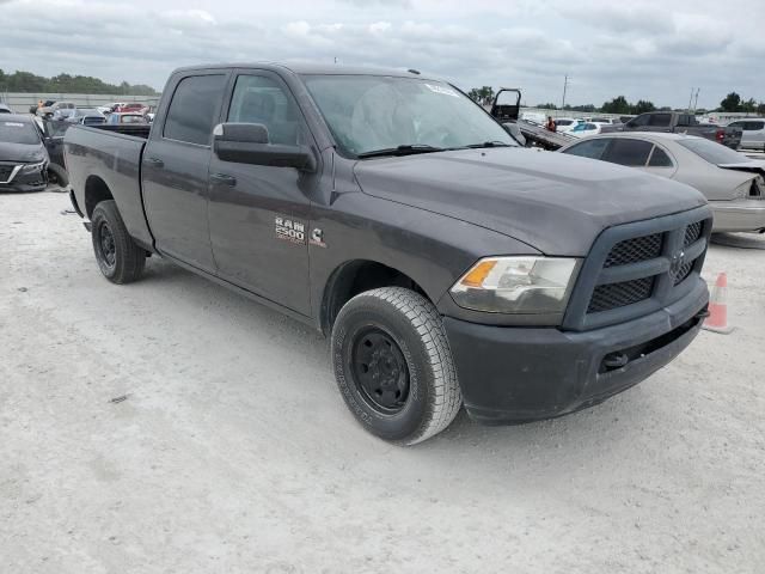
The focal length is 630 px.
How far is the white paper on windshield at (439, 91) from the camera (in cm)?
442.2
